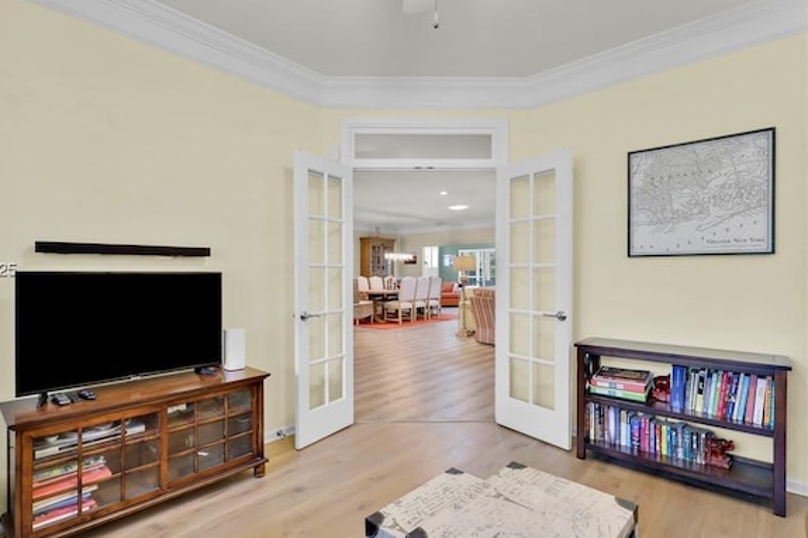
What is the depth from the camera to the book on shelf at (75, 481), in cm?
199.0
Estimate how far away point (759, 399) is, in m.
2.373
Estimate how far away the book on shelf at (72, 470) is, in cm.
198.3
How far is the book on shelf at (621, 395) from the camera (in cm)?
277.1
